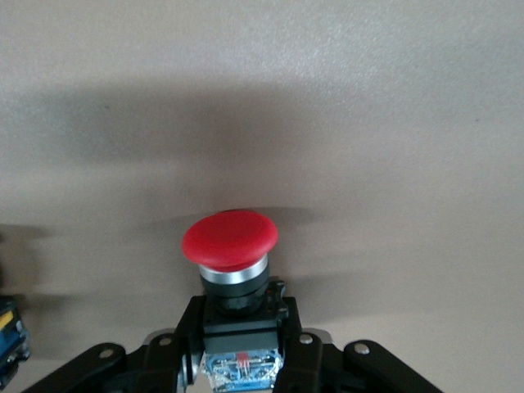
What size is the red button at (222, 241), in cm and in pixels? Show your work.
Physical size ≈ 3.9 cm
Endpoints: (182, 241), (276, 241)
Size in the image = 276 - 182 = 94 px
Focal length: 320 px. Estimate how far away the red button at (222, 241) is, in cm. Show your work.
Distance = focal length * physical size / size in the image = 320 * 3.9 / 94 = 13.3 cm
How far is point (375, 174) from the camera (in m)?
0.143
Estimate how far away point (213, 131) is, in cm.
13.5
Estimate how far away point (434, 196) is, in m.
0.148
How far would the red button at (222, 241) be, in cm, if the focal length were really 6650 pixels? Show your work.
Distance = focal length * physical size / size in the image = 6650 * 3.9 / 94 = 275.9 cm
